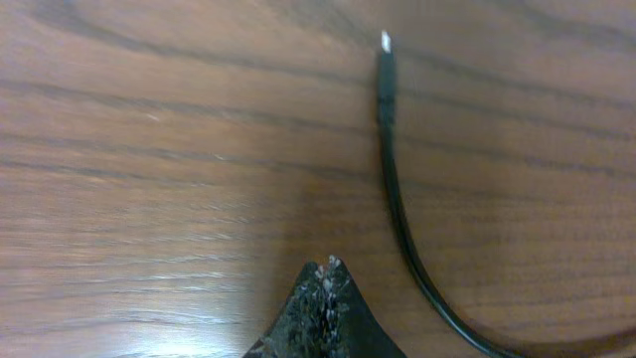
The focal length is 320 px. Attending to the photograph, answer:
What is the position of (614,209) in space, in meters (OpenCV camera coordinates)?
(0.113, 0.012, 0.121)

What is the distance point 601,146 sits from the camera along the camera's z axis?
124 millimetres

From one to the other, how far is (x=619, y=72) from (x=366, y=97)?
4.05 inches

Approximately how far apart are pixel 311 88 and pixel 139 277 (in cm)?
9.3

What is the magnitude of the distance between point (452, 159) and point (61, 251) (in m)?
0.15

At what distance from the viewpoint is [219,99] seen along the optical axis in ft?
0.40

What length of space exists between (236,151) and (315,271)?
0.06 meters

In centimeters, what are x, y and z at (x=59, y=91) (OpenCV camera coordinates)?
(-9.8, -3.3, 12.2)

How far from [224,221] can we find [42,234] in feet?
0.21

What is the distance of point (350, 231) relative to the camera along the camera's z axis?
0.12 metres

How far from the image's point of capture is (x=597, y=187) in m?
0.12

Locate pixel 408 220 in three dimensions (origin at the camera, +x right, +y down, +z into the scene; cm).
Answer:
(3.5, 1.6, 11.9)

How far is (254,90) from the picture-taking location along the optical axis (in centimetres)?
12.4

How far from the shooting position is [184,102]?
12.2 centimetres

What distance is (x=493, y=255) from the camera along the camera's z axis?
118 millimetres

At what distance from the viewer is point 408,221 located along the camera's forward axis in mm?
118

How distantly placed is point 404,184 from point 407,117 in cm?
2.6

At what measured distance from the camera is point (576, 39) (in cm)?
13.0
